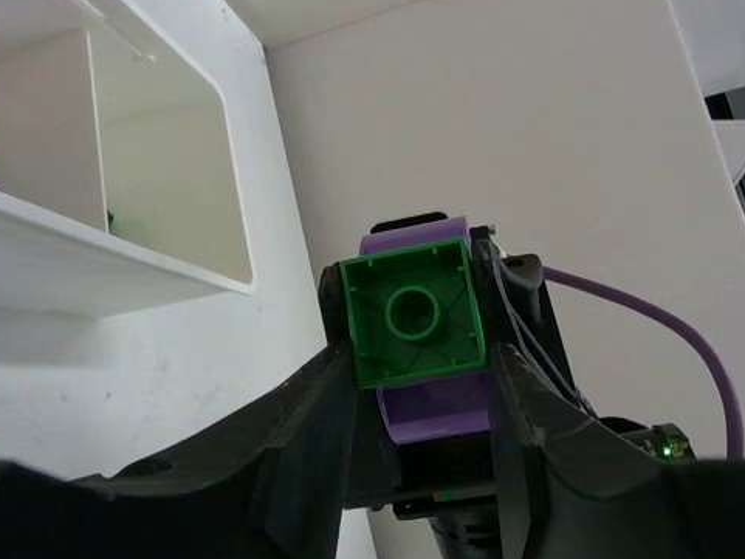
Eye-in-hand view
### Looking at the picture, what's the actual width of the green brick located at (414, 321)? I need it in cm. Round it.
3 cm

